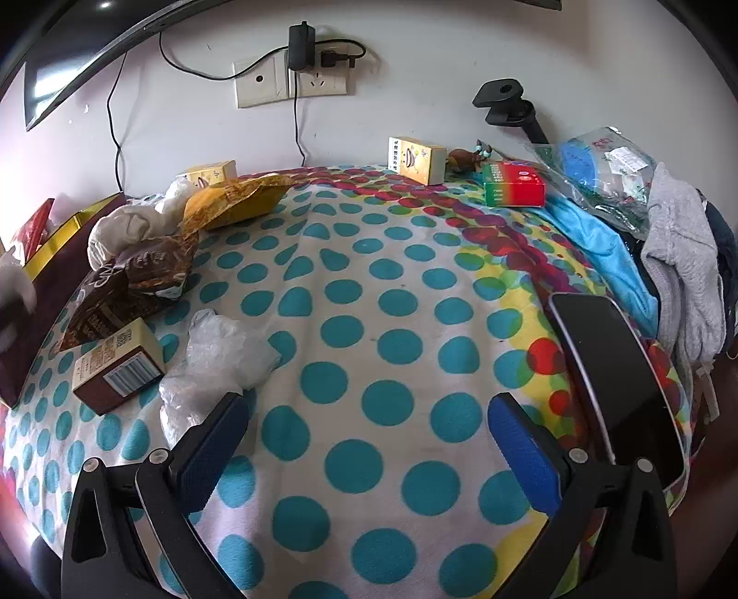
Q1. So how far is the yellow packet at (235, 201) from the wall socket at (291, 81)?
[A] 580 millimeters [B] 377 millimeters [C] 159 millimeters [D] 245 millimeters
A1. D

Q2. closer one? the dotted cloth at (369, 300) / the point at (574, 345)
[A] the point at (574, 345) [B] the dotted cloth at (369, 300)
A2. A

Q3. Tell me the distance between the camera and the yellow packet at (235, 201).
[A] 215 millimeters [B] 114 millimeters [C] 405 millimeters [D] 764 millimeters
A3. A

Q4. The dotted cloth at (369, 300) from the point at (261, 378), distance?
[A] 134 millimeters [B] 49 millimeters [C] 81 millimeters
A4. C

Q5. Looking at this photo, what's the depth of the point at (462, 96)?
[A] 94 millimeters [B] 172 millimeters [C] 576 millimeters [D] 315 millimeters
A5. D

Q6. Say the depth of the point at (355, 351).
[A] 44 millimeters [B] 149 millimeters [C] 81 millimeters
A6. B

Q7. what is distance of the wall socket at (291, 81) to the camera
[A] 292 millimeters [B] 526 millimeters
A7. A

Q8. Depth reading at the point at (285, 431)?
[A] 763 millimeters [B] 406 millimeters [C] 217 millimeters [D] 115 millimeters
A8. D

